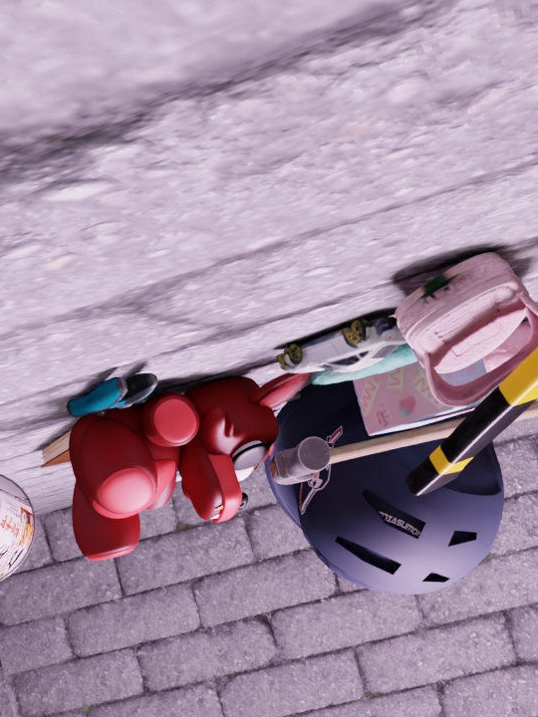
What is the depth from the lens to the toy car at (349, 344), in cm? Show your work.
Edges: (285, 371), (399, 329)
Actual span parallel to the image plane ≈ 8.9 cm
Span in the image = √((399 − 285)² + (371 − 329)²) = 121 px
Focal length ≈ 910 px
Distance = focal length × actual span ÷ span in the image = 910 × 8.9 ÷ 121 = 66.9 cm
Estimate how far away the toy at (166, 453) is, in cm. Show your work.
Edges: (67, 452), (307, 382)
Actual span parallel to the image plane ≈ 20.7 cm
Span in the image = √((307 − 67)² + (452 − 382)²) = 250 px
Distance = focal length × actual span ÷ span in the image = 910 × 20.7 ÷ 250 = 75.3 cm
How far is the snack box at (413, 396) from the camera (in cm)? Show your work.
Edges: (369, 434), (476, 403)
Actual span parallel to the image plane ≈ 10.4 cm
Span in the image = √((476 − 369)² + (434 − 403)²) = 111 px
Distance = focal length × actual span ÷ span in the image = 910 × 10.4 ÷ 111 = 85.3 cm
